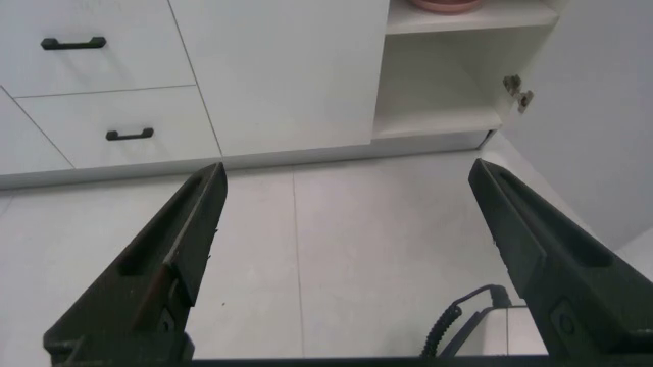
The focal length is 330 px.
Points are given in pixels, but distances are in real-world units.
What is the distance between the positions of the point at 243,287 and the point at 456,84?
791mm

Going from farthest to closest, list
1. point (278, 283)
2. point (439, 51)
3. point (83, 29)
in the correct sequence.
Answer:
1. point (439, 51)
2. point (278, 283)
3. point (83, 29)

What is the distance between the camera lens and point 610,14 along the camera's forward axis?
1.827 feet

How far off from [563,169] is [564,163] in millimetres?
14

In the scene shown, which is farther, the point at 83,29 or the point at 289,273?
the point at 289,273

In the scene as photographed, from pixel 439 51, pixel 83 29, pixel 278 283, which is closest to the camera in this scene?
pixel 83 29

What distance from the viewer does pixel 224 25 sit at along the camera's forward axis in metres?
0.579

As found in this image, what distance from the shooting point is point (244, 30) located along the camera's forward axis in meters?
0.589

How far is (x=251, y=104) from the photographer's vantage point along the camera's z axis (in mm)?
712

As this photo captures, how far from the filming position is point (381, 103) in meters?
0.881

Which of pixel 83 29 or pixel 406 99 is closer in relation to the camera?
pixel 83 29

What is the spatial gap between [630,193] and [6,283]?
4.199 feet

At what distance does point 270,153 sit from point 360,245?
1.094ft

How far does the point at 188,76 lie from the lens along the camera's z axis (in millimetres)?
647

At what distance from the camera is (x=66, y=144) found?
74.7 cm

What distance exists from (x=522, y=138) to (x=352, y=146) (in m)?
0.418

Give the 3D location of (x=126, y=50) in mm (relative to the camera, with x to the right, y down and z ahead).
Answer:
(-360, -252, 595)

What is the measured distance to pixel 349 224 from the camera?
81.5 cm

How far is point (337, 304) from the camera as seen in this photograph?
0.698 metres

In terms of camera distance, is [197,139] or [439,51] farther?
[439,51]

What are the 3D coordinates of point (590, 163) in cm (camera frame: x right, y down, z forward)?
(53.2, -5.0, 64.9)

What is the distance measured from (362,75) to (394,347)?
0.550 meters

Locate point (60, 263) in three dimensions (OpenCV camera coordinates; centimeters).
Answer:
(-60.9, 17.3, 75.6)
